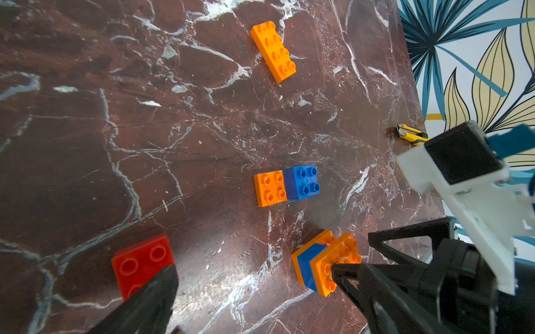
Input: What is the up/down distance the TCP must travel in the tool frame to align with the orange brick at column 275, row 53?
Output: In the wrist view, the vertical jog that puts the tool tip in line with the orange brick at column 275, row 53 is 100 millimetres up.
Input: How far away is the red square plastic brick at column 138, row 261 from the hand's fingertips?
Output: The straight-line distance between the gripper tips and the red square plastic brick at column 138, row 261 is 86 millimetres.
Input: For the orange brick at column 275, row 53, what's the left/right correction for the gripper?
Output: Measured sideways from the fingers, the position of the orange brick at column 275, row 53 is 11 millimetres to the right.
Input: How much approach distance remains between the fingertips and the orange brick at column 275, row 53?
Output: Only counting the approach direction, the orange brick at column 275, row 53 is forward of the fingertip plane by 192 millimetres.
